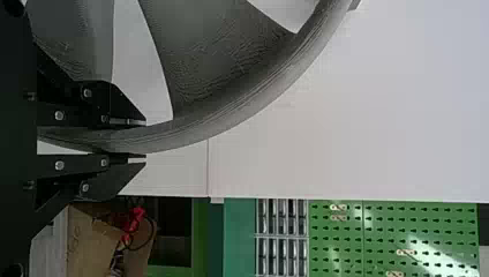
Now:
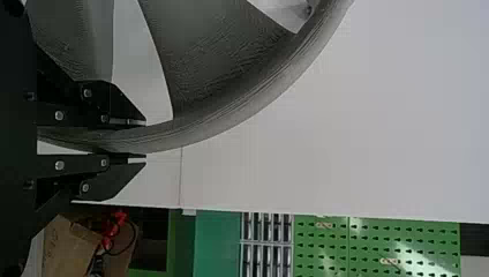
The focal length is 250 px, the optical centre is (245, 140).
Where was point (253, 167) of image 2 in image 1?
[279, 155]
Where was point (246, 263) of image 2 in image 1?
[262, 257]
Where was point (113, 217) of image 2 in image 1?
[132, 213]
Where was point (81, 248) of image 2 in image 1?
[103, 244]
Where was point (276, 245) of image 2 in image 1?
[291, 238]
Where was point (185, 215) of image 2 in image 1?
[212, 203]
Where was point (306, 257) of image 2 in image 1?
[321, 250]
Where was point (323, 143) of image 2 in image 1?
[348, 129]
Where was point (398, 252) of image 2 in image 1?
[414, 243]
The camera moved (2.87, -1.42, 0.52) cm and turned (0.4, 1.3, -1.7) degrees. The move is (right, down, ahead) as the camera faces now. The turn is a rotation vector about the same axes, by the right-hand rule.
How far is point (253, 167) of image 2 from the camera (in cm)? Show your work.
Match in image 1: (279, 155)
Lens distortion: small
With the camera's turn undone = (279, 155) rotated by (-0.4, -1.3, 1.7) degrees = (273, 158)
Shift in x = 273 - 253 = 20 px
Pixels from centre = 273 - 245 = 28 px
Depth = (focal length * move right - pixels from centre * move ahead) / shift = (250 * 2.87 - 28 * 0.52) / 20 = (717.5 - 14.56) / 20 = 702.94 / 20 = 35.1 cm
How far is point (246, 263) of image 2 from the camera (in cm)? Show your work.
Match in image 1: (262, 257)
Lens distortion: small
With the camera's turn undone = (262, 257) rotated by (-0.4, -1.3, 1.7) degrees = (253, 259)
Shift in x = 253 - 246 = 7 px, too small to triangulate
Depth by eye ~ 101.5 cm
